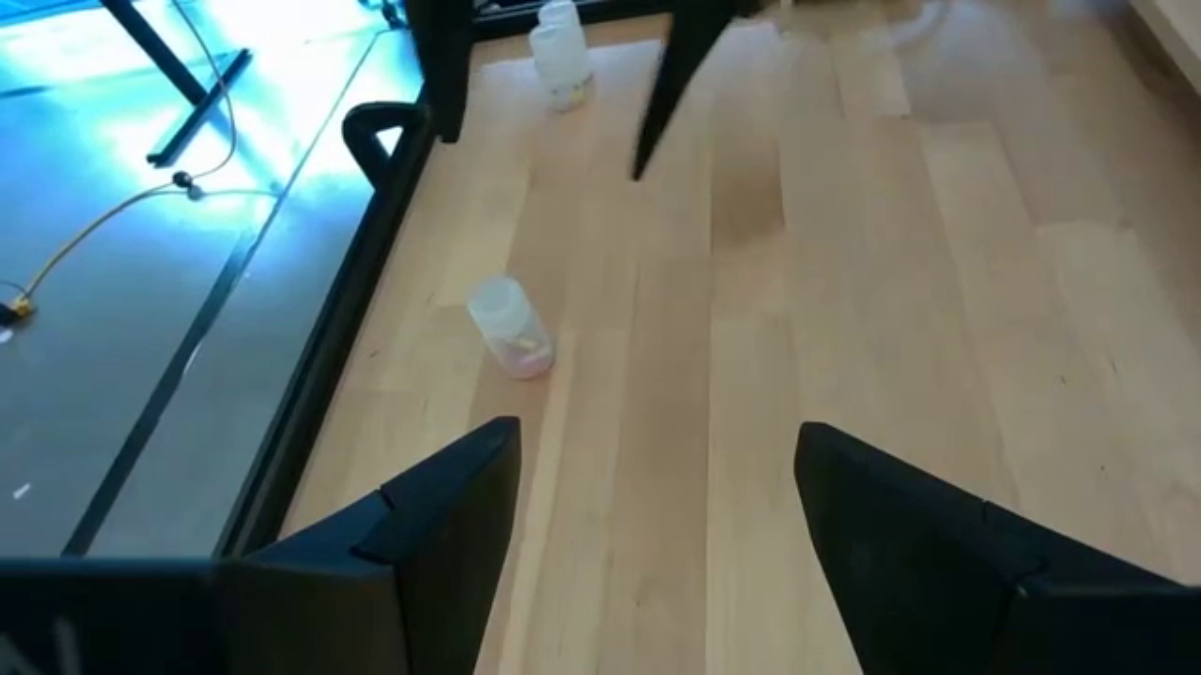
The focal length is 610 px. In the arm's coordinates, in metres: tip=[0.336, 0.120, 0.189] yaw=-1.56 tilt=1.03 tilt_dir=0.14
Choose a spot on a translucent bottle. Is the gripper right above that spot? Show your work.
Translucent bottle: pixel (507, 319)
Spot straight below the gripper: (727, 663)
Error right in the picture ~ -0.094 m
Error up in the picture ~ 0.161 m
Picture right, in the arm's axes = (cos(yaw), sin(yaw)) = (cos(-1.56), sin(-1.56)) = (0.011, -1.000)
Picture up, in the arm's axes = (-sin(yaw), cos(yaw)) = (1.000, 0.011)
Move = error right * picture right + error up * picture up = -0.094 * (0.011, -1.000) + 0.161 * (1.000, 0.011) = (0.160, 0.096) m
Target = tip + move = (0.336, 0.120) + (0.160, 0.096) = (0.496, 0.216) m
Distance to move = sqrt(0.160**2 + 0.096**2) = 0.187 m
Lined up (within 0.02 m)? 0.187 >= 0.02, so no
